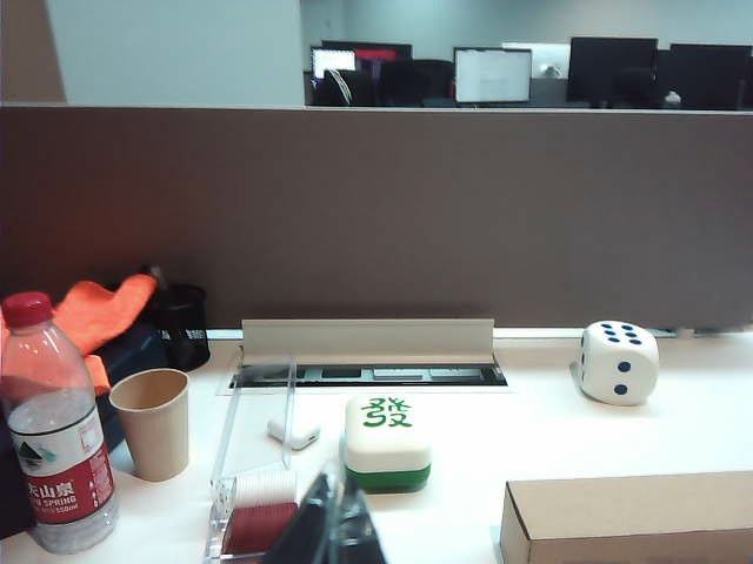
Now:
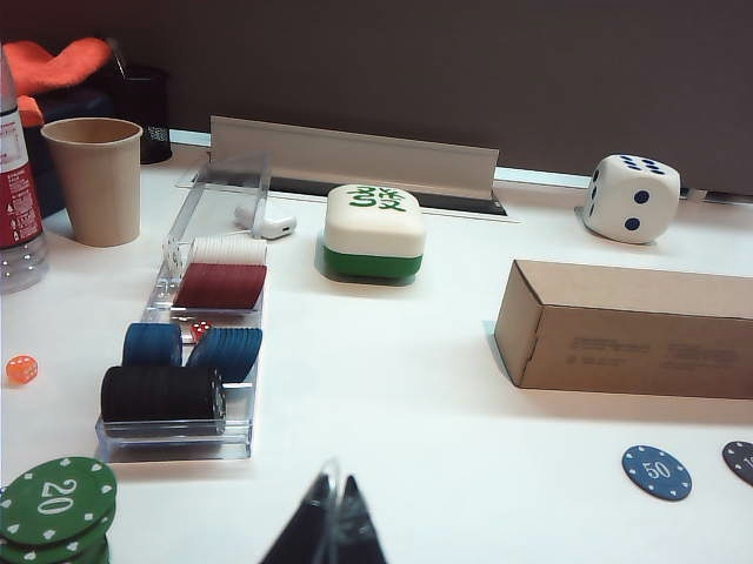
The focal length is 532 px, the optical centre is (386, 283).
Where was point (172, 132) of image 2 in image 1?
[209, 331]
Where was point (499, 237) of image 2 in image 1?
[501, 414]
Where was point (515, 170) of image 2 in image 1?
[512, 329]
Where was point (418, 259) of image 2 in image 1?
[426, 468]
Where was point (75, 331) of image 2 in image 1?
out of view
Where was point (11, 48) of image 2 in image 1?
[75, 292]
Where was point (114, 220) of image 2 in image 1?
[169, 458]
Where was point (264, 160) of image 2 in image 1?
[288, 351]
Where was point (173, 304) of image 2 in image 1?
[223, 551]
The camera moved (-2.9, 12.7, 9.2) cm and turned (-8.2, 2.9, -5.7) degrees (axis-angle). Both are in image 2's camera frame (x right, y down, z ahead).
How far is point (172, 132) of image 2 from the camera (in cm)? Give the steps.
In image 1: (209, 331)
Lens distortion: small
With the camera's turn undone = (209, 331) rotated by (8.2, -2.9, 5.7) degrees = (178, 235)
Parallax in y = 235 - 132 = 103 px
Pixels from centre = 235 - 283 = -48 px
Depth = (focal length * move down - pixels from centre * move ahead) / parallax = (532 * 12.7 - (-48) * 9.2) / 103 = (6756.4 - (-441.6)) / 103 = 7198 / 103 = 69.9 cm
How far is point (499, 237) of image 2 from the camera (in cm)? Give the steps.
In image 1: (501, 414)
Lens distortion: small
With the camera's turn undone = (501, 414) rotated by (8.2, -2.9, 5.7) degrees = (461, 344)
Parallax in y = 344 - 237 = 107 px
Pixels from centre = 344 - 283 = 61 px
Depth = (focal length * move down - pixels from centre * move ahead) / parallax = (532 * 12.7 - 61 * 9.2) / 107 = (6756.4 - 561.2) / 107 = 6195.2 / 107 = 57.9 cm
